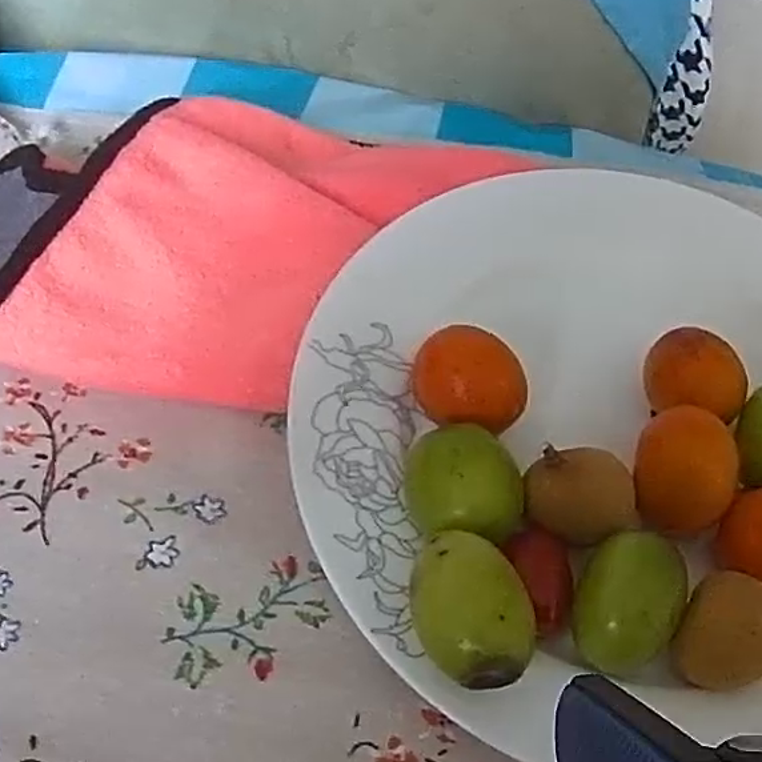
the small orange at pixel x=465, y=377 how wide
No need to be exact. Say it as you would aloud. Three centimetres
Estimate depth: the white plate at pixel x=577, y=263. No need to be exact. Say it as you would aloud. Thirty centimetres
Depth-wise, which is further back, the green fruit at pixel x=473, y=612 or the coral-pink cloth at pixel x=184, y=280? The coral-pink cloth
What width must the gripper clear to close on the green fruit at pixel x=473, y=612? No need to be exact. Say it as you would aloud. Three centimetres
